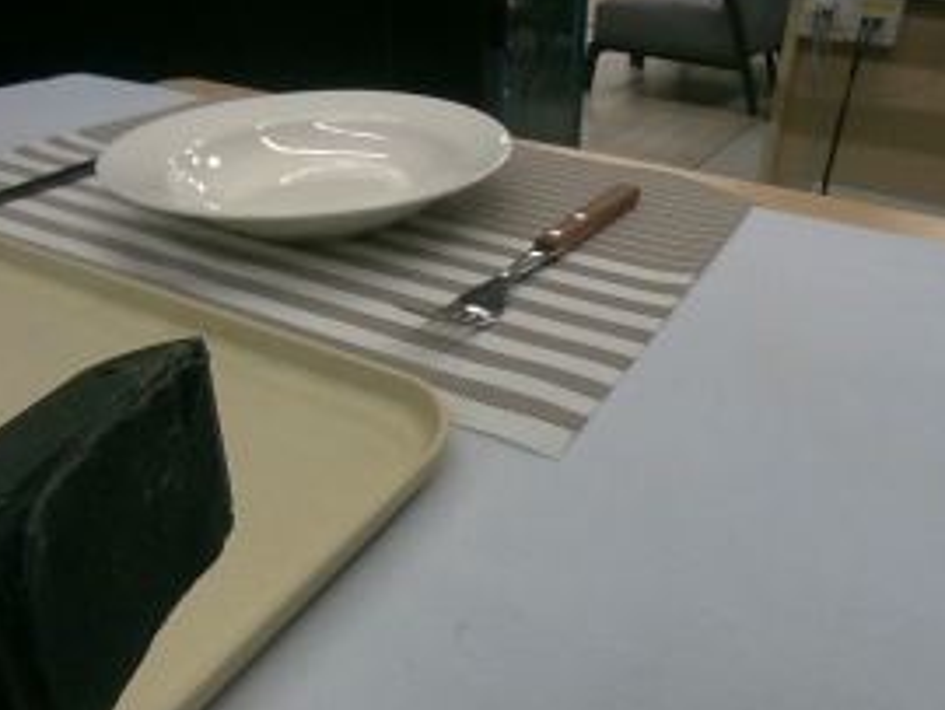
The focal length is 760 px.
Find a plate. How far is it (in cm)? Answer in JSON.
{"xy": [302, 166], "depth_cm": 45.9}
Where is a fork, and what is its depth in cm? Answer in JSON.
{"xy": [477, 309], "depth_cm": 33.3}
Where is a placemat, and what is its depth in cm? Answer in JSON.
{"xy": [526, 372], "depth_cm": 29.5}
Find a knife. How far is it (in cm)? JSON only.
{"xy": [78, 169], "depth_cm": 46.4}
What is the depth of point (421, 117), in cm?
47.1
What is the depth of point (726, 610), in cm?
20.4
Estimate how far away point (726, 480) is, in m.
0.247
